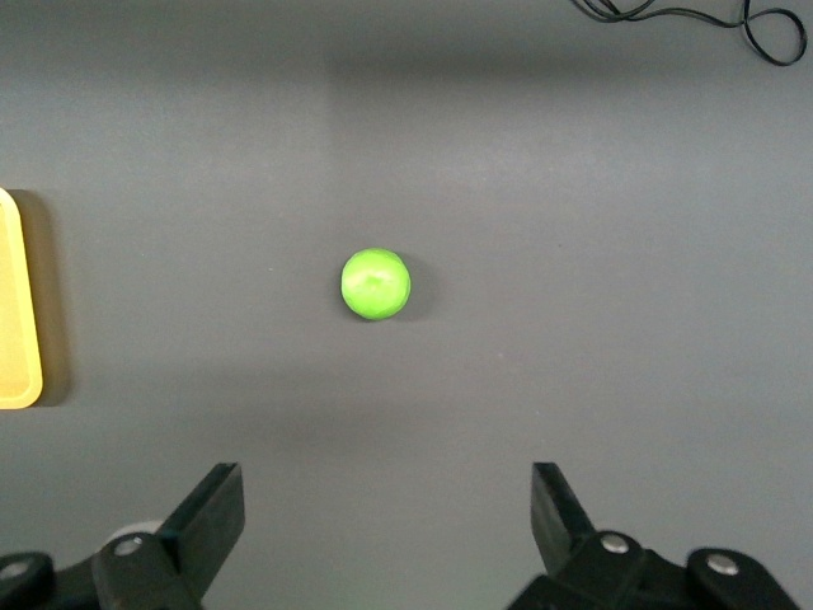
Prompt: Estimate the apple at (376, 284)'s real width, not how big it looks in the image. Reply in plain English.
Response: To fit around the apple at (376, 284), the fingers should spread 7.5 cm.

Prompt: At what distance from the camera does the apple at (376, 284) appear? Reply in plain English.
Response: The range from the camera to the apple at (376, 284) is 51.4 cm.

